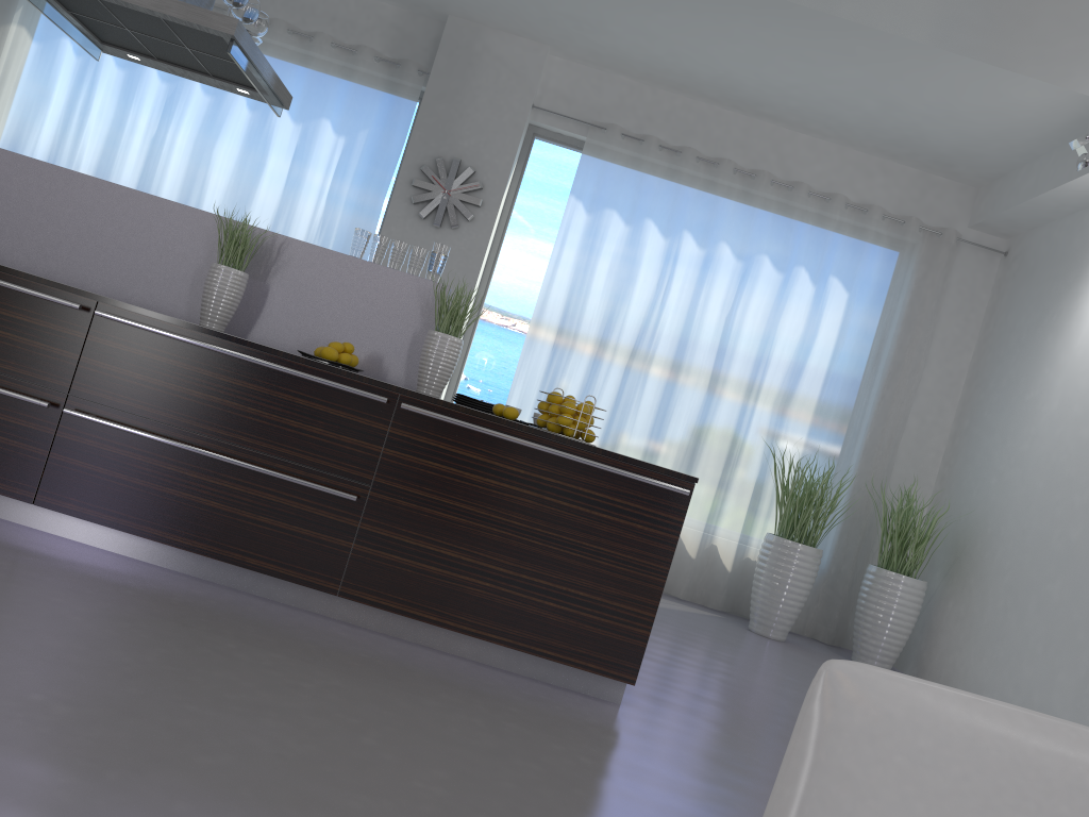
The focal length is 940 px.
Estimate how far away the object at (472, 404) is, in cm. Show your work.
Opposite edges: (454, 397), (493, 409)
Physical size ~ 17.4 cm
Size in the image = sqrt((493 - 454)**2 + (409 - 397)**2) = 41 px
Distance = focal length * physical size / size in the image = 940 * 17.4 / 41 = 398.9 cm
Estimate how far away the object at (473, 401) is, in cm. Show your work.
Opposite edges: (454, 397), (492, 409)
Physical size ~ 17.0 cm
Size in the image = sqrt((492 - 454)**2 + (409 - 397)**2) = 40 px
Distance = focal length * physical size / size in the image = 940 * 17.0 / 40 = 399.5 cm
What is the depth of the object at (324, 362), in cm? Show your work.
Opposite edges: (298, 353), (362, 373)
Physical size ~ 25.5 cm
Size in the image = sqrt((362 - 298)**2 + (373 - 353)**2) = 67 px
Distance = focal length * physical size / size in the image = 940 * 25.5 / 67 = 357.8 cm
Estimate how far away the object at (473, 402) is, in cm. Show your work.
Opposite edges: (454, 397), (492, 408)
Physical size ~ 17.1 cm
Size in the image = sqrt((492 - 454)**2 + (408 - 397)**2) = 40 px
Distance = focal length * physical size / size in the image = 940 * 17.1 / 40 = 401.9 cm
